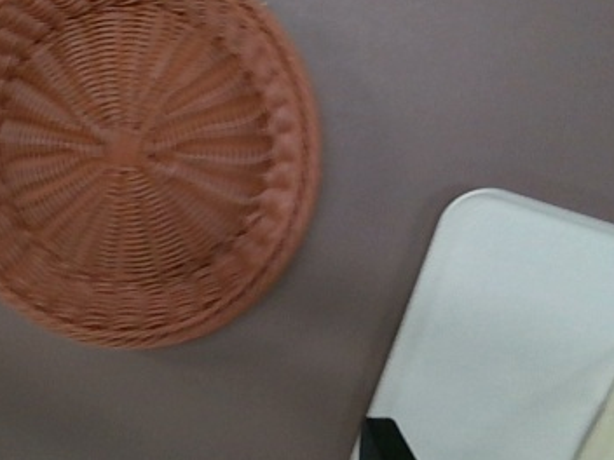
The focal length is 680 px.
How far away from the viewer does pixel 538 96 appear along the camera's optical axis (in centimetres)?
51.6

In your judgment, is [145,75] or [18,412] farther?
[18,412]

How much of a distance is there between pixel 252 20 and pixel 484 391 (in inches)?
13.12

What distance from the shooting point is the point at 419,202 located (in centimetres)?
52.9

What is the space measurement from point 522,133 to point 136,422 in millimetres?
385

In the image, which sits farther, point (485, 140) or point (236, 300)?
point (485, 140)

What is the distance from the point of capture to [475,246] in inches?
20.91

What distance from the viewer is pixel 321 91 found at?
51.5cm

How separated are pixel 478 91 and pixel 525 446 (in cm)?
27.8

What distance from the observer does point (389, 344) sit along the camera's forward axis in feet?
1.801

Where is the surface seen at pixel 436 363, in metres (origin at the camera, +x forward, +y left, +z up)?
(0.548, -0.099, -0.103)

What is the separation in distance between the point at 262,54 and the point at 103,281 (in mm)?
217

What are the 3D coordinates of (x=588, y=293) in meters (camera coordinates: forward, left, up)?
(0.537, -0.207, -0.047)

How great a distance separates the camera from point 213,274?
0.516 meters

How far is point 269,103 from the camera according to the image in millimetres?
494

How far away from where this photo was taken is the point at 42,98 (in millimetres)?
506

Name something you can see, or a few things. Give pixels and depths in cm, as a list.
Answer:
- tray (506, 302): 53.9 cm

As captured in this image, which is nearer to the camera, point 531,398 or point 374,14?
point 374,14
